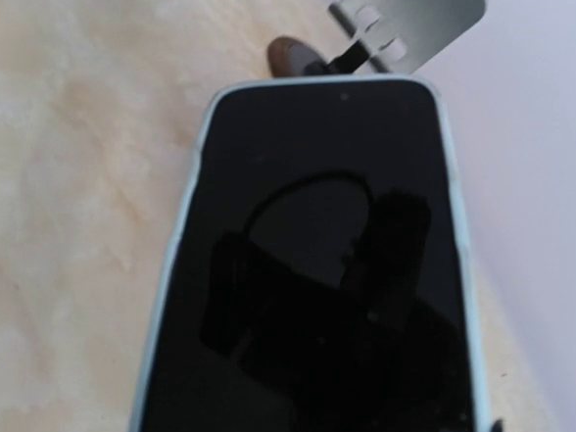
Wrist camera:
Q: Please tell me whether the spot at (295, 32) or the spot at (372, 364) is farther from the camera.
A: the spot at (295, 32)
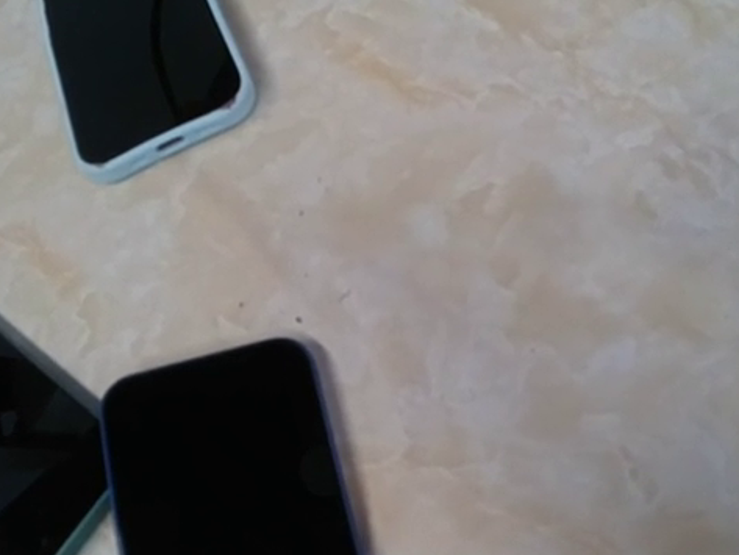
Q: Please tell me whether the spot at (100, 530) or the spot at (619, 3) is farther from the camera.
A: the spot at (619, 3)
